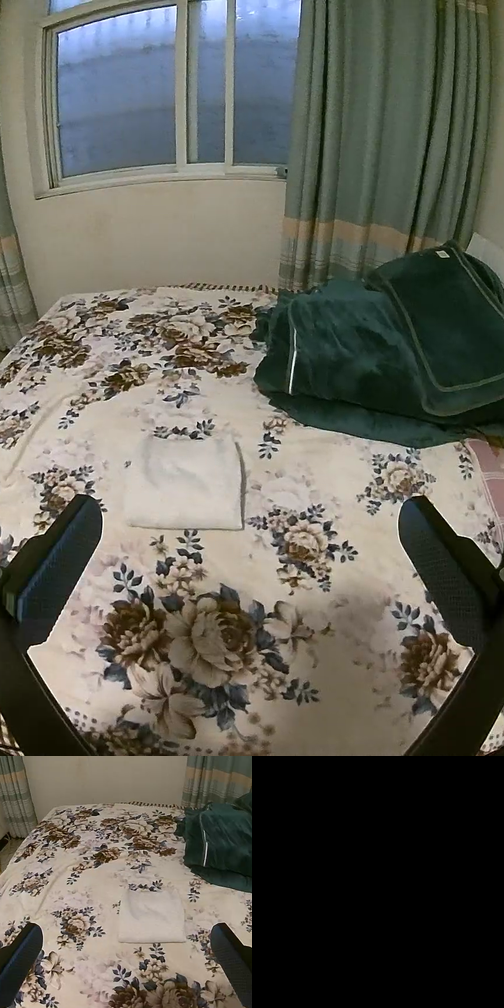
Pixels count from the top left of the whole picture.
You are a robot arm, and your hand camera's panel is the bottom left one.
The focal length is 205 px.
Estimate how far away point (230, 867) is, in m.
0.86
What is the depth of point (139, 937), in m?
0.73
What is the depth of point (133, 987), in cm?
58.3
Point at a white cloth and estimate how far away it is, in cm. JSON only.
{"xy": [151, 917], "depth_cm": 79.0}
